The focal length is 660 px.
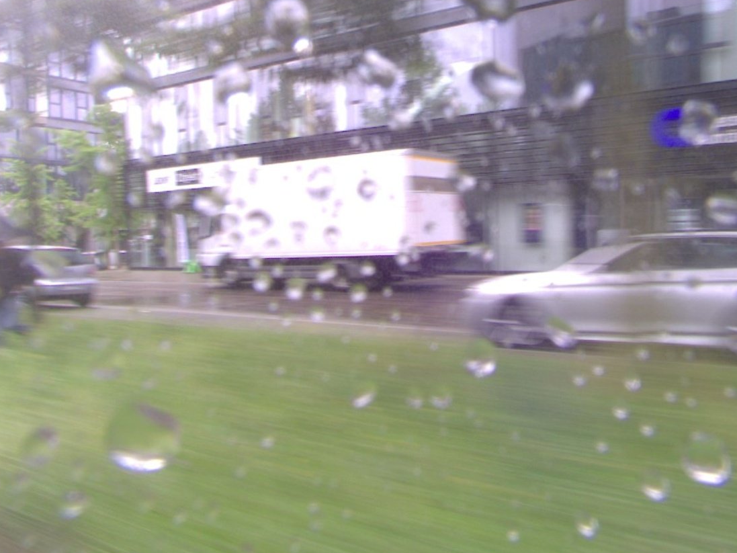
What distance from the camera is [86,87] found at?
37.5 ft

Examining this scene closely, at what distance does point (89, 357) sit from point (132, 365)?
1.64 metres

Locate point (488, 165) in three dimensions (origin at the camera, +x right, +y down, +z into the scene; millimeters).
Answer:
(3915, -3443, 20945)

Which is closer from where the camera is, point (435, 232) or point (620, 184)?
point (620, 184)

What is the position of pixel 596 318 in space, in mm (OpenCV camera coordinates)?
(2728, 491, 7704)

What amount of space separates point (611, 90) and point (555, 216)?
48.6 feet

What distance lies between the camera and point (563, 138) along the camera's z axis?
1941cm

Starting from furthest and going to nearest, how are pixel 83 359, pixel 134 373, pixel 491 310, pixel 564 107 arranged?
pixel 564 107, pixel 491 310, pixel 83 359, pixel 134 373

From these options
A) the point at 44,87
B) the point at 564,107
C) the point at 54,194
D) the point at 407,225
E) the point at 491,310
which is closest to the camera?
the point at 491,310

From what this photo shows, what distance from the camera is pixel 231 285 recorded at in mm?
19929

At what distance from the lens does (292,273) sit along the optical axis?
1852 centimetres

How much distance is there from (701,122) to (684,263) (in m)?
12.6

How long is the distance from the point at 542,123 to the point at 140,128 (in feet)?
68.2

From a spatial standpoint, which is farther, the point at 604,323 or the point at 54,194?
the point at 54,194

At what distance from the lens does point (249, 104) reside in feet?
91.8

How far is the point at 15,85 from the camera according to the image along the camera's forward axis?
12.0m

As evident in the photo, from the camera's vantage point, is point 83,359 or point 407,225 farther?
point 407,225

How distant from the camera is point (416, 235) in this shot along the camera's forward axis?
1615 cm

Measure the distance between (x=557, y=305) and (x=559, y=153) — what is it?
12416 mm

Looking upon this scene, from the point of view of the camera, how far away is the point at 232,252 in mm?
20094

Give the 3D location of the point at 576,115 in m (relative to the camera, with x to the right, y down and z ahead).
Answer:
(6.06, -4.49, 18.55)

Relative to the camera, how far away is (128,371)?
22.7ft

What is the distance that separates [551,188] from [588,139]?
1826 millimetres
